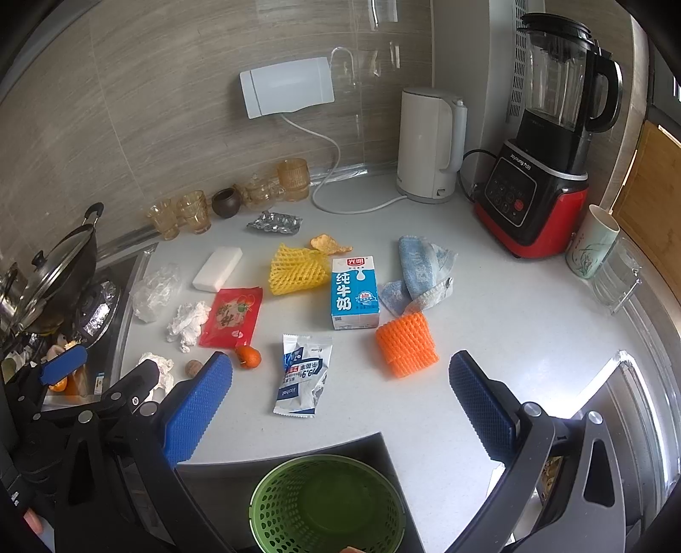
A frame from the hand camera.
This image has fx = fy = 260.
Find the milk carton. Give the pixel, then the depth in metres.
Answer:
x=354, y=294, 0.36 m
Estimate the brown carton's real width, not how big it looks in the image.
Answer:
not in the image
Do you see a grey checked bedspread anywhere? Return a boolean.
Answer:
false
